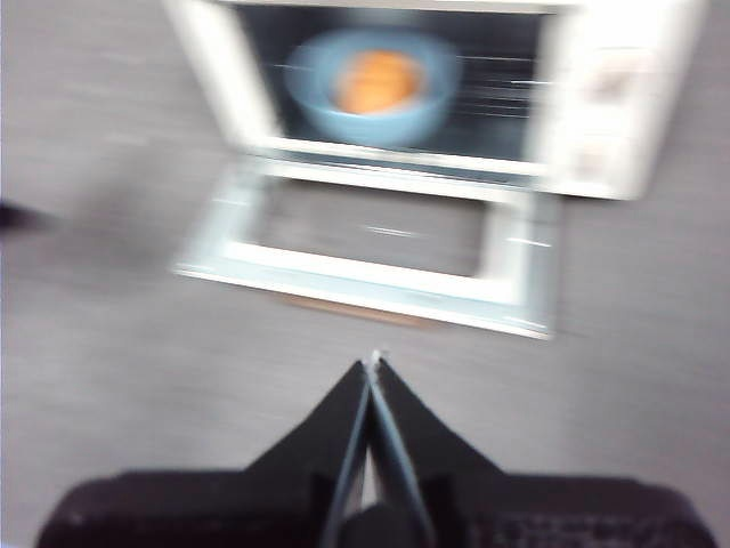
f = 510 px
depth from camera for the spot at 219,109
0.627 m
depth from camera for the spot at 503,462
0.363 m
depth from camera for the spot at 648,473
0.349 m
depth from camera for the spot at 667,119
0.540 m
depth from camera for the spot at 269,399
0.409 m
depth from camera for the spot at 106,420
0.413 m
